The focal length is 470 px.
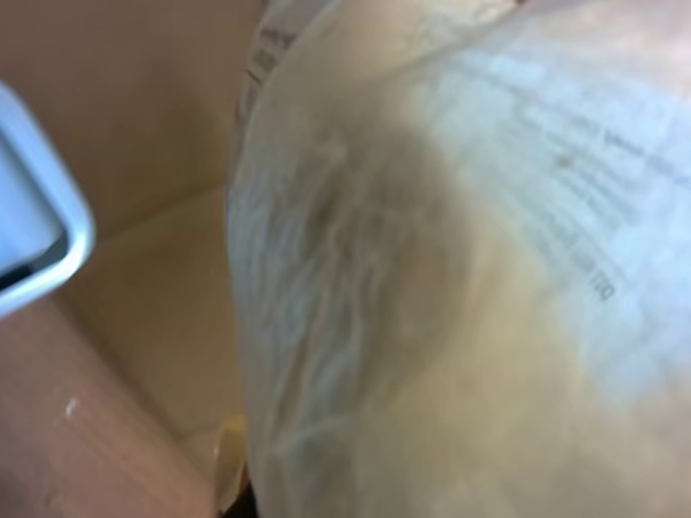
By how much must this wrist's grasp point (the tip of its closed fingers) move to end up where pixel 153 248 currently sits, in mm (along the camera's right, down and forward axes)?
(-112, -41, 176)

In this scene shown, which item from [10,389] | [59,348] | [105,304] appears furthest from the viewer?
[105,304]

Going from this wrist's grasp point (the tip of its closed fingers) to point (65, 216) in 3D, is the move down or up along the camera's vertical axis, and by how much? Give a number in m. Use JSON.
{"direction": "up", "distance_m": 0.052}

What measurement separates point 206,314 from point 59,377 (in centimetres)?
8.5

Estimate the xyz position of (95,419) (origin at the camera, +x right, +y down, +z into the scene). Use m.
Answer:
(-0.143, 0.092, 0.267)

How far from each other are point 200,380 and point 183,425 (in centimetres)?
3.6

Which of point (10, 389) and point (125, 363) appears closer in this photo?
point (10, 389)

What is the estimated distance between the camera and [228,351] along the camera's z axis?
306 millimetres

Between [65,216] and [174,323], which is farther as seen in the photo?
[174,323]

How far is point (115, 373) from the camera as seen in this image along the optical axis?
0.288 m

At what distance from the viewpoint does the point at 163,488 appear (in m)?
0.291

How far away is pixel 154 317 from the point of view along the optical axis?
11.41 inches

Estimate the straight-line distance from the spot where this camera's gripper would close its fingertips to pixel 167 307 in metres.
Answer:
0.221

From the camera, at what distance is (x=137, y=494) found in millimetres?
273

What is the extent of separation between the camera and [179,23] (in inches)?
8.91

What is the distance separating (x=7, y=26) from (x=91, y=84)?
44 mm

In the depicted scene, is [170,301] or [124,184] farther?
[170,301]

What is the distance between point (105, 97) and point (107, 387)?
167 mm

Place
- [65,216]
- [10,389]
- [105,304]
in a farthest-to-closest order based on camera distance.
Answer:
[105,304] → [10,389] → [65,216]

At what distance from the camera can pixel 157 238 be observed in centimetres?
26.9

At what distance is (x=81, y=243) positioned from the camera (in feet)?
0.632

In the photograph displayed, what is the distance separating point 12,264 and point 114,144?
96 mm

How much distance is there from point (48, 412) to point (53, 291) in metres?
0.068

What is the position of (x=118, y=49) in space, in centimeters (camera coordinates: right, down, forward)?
(-11.0, -10.2, 22.5)

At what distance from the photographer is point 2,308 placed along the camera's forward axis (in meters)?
0.165

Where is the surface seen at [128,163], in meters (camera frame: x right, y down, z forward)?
(-0.116, -0.051, 0.249)
